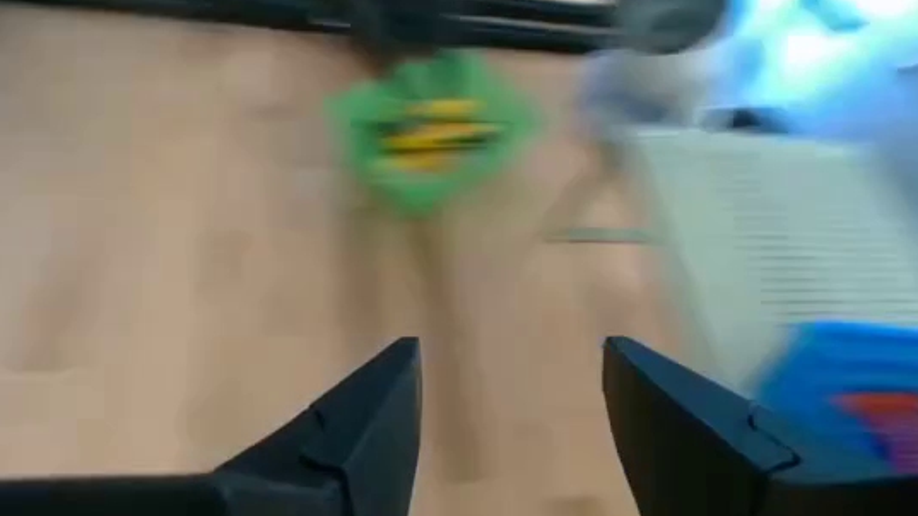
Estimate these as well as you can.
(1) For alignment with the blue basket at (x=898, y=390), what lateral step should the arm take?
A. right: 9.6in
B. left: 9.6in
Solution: A
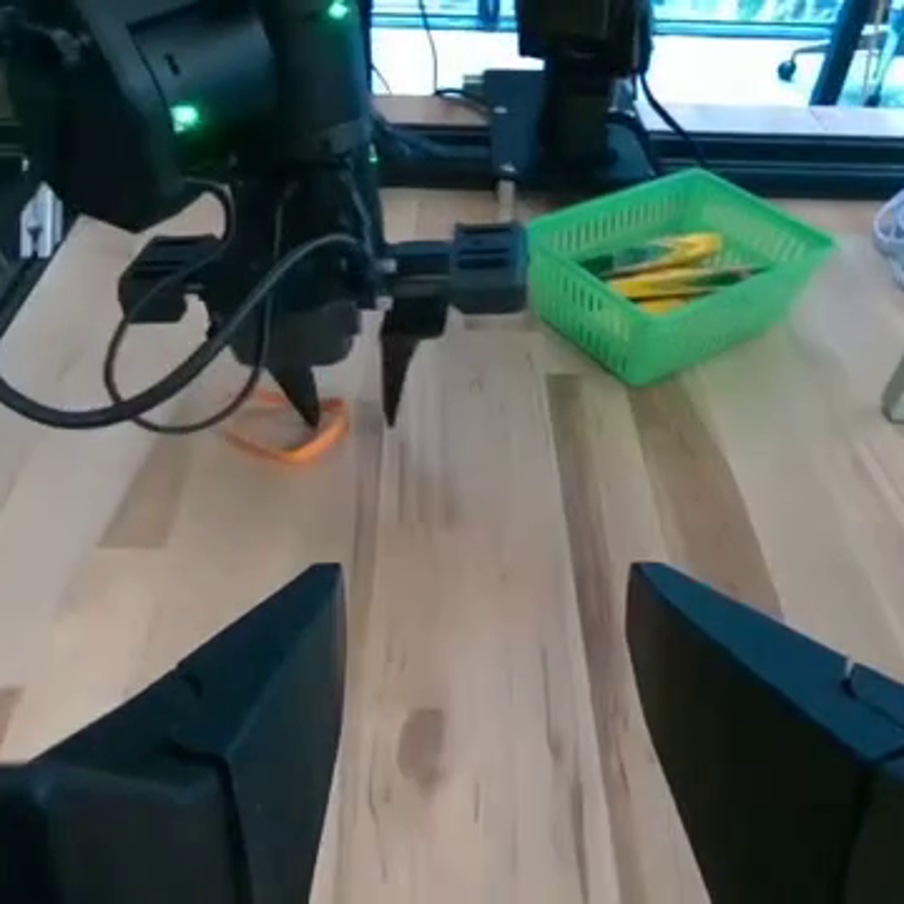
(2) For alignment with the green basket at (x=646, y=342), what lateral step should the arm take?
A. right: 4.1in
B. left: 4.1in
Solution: A
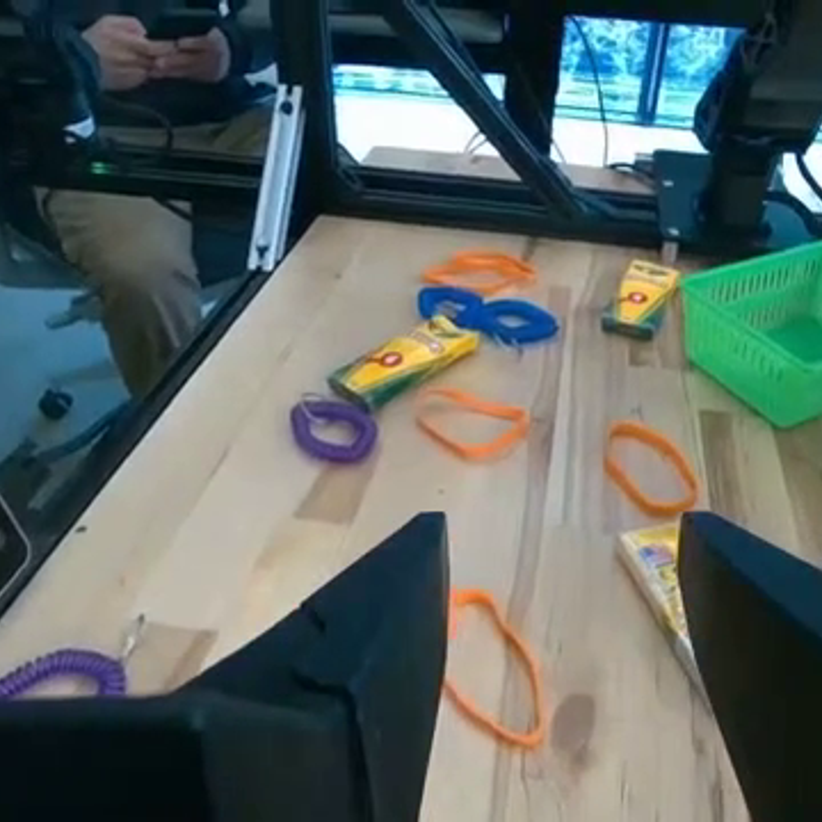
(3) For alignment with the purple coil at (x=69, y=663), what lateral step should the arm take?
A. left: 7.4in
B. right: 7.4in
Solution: A
